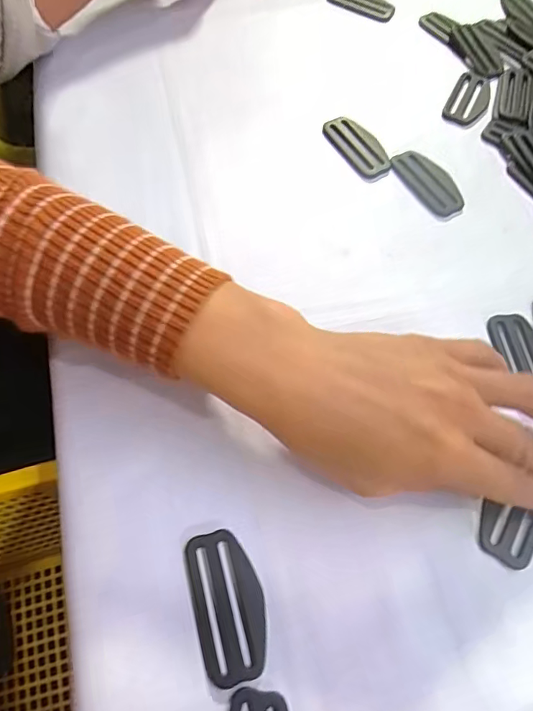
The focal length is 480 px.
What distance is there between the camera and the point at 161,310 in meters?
0.196

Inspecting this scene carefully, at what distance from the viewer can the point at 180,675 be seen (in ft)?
0.644

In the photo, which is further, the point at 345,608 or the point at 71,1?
the point at 71,1

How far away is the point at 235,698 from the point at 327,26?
0.489 meters

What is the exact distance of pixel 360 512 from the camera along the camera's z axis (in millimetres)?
228

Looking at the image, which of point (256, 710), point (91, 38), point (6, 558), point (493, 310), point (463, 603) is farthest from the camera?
point (91, 38)

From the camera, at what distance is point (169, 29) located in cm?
40.9

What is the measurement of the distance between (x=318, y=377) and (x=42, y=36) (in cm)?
34.0

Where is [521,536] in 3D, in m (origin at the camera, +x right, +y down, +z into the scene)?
(0.119, 0.084, 0.226)

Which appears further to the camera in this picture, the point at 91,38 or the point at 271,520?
the point at 91,38

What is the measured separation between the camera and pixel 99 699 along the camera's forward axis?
0.628ft

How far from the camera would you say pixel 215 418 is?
247 millimetres

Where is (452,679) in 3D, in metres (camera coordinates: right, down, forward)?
(0.077, 0.135, 0.201)

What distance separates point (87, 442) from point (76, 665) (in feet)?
0.309

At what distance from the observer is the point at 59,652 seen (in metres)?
0.322

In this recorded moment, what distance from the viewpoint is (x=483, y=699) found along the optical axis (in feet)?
0.650

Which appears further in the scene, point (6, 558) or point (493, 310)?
point (6, 558)

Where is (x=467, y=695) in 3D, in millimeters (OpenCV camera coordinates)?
(83, 140, 198)

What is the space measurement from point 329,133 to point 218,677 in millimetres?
342

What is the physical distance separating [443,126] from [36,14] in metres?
0.305

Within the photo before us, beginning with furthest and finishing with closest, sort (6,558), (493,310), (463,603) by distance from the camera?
(6,558) → (493,310) → (463,603)

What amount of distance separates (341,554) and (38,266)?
0.596 feet

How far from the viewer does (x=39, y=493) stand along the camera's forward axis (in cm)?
27.9
